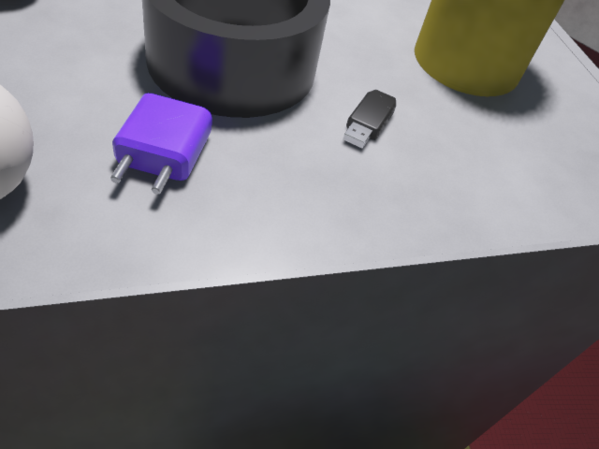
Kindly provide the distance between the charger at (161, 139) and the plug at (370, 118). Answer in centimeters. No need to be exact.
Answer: about 12 centimetres
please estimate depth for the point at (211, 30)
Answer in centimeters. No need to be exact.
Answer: about 26 centimetres
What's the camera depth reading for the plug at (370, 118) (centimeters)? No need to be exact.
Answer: about 30 centimetres
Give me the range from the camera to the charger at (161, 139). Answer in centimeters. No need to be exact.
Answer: about 25 centimetres
